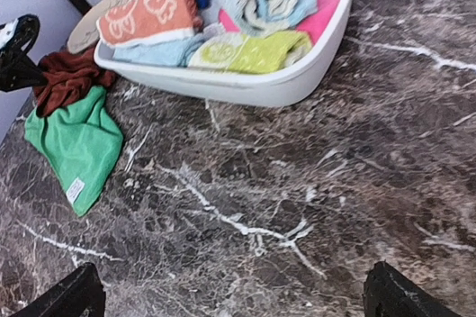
I'd like to know the vertical offset, gripper frame, from my fingers' line to the orange bunny towel near x=162, y=15.
Answer:
Should be 59mm up.
If I'm looking through this camera, how far away is the small white label near x=77, y=185?
Answer:
The camera is 399mm from the small white label near x=77, y=185.
The orange bunny towel near x=162, y=15 — how far ahead of the fingertips along the approach axis?
Answer:
311mm.
Estimate the distance between the camera and the green towel near x=80, y=140.
Answer:
I'd estimate 424mm.
